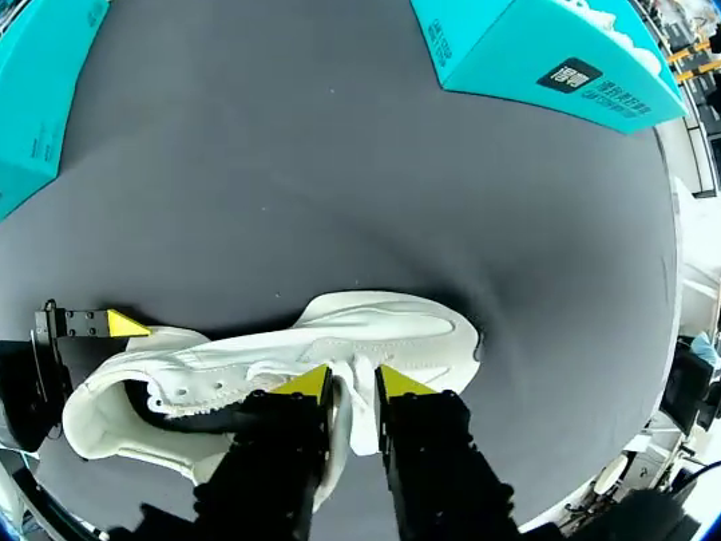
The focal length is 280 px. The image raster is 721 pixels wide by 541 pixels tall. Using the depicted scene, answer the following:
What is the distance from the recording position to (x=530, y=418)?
9.71 inches

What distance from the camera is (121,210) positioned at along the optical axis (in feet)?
0.571

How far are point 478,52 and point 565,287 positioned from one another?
23.7 centimetres

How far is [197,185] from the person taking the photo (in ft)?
0.604

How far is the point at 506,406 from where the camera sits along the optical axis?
0.238m

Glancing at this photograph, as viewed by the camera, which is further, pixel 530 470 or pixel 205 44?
pixel 530 470

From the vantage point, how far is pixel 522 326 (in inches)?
9.14

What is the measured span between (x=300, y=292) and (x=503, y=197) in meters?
0.189

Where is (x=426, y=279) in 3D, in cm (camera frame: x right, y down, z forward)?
(5.1, 0.7, 21.4)

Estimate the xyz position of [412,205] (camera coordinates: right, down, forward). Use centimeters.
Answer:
(4.0, -4.9, 20.8)

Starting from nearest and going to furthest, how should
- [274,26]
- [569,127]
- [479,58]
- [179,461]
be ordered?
[179,461] < [479,58] < [274,26] < [569,127]

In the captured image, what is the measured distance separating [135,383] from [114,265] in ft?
0.340

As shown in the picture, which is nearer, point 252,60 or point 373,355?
point 373,355

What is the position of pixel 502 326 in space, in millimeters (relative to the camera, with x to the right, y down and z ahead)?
(128, 51, 228)

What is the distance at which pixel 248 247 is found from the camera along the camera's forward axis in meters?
0.194

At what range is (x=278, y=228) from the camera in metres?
0.196

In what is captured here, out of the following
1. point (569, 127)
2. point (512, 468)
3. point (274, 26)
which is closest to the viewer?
point (274, 26)

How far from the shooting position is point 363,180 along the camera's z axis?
0.662 ft

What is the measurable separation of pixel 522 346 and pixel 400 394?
0.662ft

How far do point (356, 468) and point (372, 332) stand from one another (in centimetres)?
16.5

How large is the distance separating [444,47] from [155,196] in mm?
270

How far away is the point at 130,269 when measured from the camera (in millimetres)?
180

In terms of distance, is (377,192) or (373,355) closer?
(373,355)
